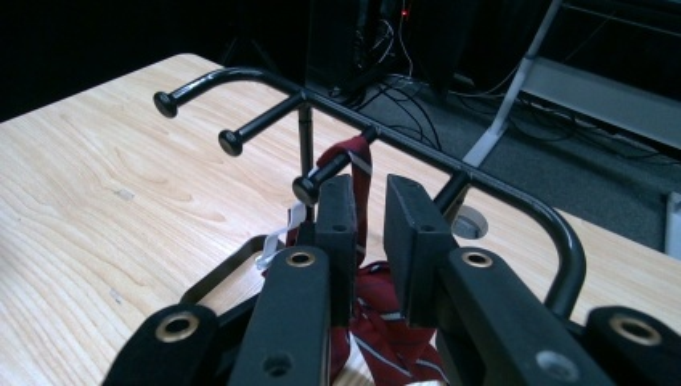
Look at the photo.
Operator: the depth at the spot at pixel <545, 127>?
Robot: About 168.7 cm.
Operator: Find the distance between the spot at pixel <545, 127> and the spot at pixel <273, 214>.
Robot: About 173.0 cm.
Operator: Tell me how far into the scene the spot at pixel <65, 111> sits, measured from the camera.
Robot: About 47.1 cm.
